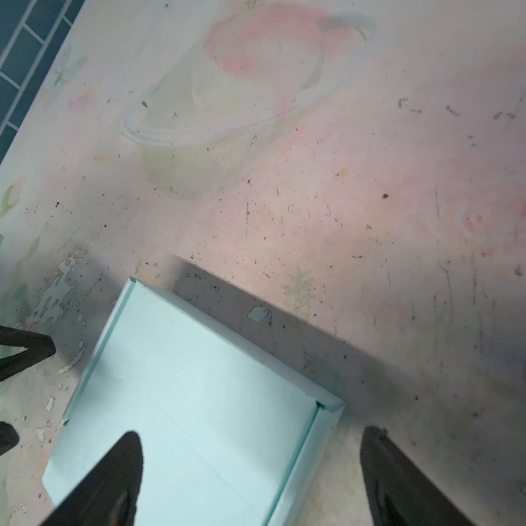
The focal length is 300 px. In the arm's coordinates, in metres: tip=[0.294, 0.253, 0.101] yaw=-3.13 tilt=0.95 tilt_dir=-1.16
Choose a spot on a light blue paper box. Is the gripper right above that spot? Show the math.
Light blue paper box: at (232, 421)
Spot straight below the gripper: (293, 432)
Offset right in the picture ≈ -0.031 m
Offset up in the picture ≈ 0.004 m
Picture right, in the arm's axes = (cos(yaw), sin(yaw)) = (cos(-3.13), sin(-3.13)) = (-1.000, -0.012)
Picture up, in the arm's axes = (-sin(yaw), cos(yaw)) = (0.012, -1.000)
Move = offset right × picture right + offset up × picture up = -0.031 × (-1.000, -0.012) + 0.004 × (0.012, -1.000) = (0.031, -0.004) m
Goal = tip + move = (0.294, 0.253) + (0.031, -0.004) = (0.325, 0.249) m
Length of the move = √(0.031² + (-0.004)²) = 0.031 m
Lined up (within 0.02 m)? 0.031 ≥ 0.02, so no
